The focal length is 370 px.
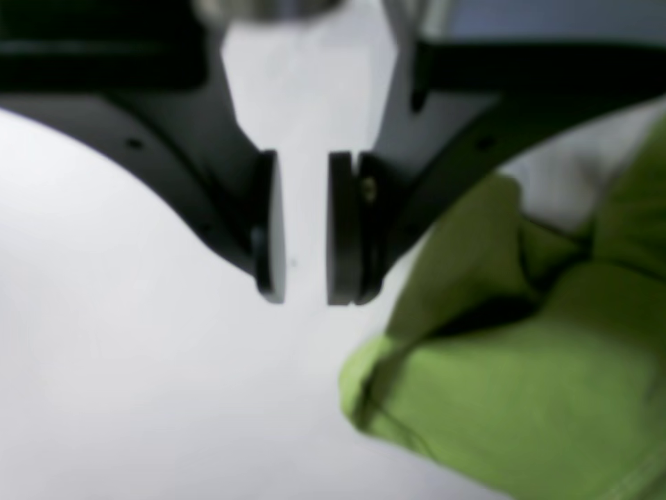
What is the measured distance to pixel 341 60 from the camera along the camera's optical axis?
0.642 feet

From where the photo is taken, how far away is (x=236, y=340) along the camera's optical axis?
0.603 feet

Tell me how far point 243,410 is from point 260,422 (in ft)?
0.03

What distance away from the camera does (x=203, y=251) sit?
183mm

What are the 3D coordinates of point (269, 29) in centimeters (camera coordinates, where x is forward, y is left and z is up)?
(19.3, 3.3, 11.4)

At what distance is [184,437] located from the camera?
17.9cm

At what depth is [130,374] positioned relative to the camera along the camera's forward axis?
177 mm

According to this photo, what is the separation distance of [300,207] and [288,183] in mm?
13

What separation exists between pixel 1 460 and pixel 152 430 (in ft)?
0.24

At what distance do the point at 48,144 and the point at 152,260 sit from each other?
0.08 metres

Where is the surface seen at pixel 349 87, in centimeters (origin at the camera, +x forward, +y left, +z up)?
(19.5, -0.9, 8.4)

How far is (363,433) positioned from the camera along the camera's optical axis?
0.617 ft

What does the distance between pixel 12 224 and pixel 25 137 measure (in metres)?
0.04

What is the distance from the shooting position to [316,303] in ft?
0.62

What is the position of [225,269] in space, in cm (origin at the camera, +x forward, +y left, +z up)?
(18.4, 5.4, -1.0)

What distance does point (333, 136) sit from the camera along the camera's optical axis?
19.3 cm

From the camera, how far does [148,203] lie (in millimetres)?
181

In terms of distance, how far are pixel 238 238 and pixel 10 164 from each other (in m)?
0.17
